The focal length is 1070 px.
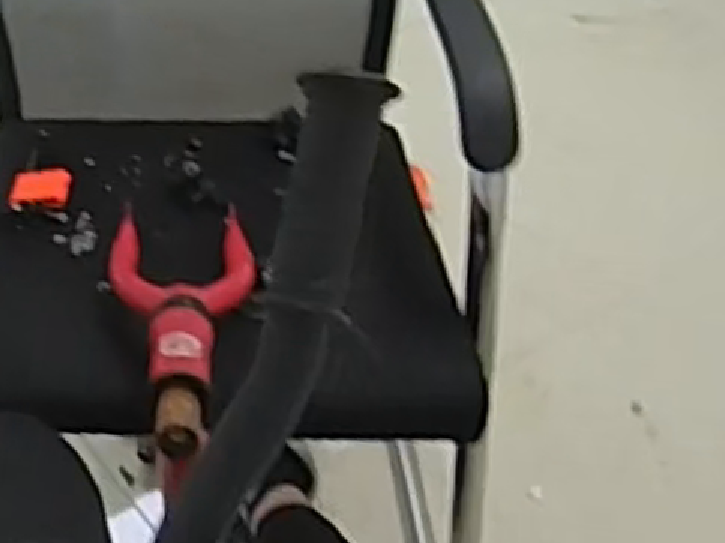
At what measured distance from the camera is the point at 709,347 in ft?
5.360

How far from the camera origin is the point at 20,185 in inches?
40.03

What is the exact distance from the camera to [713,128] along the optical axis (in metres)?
2.180

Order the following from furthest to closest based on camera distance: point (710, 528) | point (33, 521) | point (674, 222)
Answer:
point (674, 222), point (710, 528), point (33, 521)

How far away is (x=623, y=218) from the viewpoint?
1.880m

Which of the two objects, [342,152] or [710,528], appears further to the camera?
[710,528]

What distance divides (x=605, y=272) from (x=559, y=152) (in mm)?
394

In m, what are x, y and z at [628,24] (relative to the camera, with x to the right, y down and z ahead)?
(0.554, -0.548, 2.546)

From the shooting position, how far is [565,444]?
1.483 m

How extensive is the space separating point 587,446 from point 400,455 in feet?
0.801

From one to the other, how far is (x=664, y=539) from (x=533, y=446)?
0.541 ft

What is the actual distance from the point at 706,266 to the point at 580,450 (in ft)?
1.452

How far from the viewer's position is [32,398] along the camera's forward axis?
0.876 metres

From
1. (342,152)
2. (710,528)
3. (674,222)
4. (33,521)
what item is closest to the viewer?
(342,152)

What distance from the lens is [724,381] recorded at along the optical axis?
160.0 cm

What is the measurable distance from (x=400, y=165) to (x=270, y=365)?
80.1 centimetres

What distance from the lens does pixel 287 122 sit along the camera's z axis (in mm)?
1165

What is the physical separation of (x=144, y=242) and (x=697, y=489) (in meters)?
0.811

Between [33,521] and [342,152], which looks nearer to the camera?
[342,152]

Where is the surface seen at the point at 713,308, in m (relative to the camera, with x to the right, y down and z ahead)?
(0.459, 0.040, 1.695)

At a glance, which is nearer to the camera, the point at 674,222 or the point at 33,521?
the point at 33,521

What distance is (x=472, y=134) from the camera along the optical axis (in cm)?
90.2

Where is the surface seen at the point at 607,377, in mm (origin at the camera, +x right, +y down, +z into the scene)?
(301, 131, 1589)
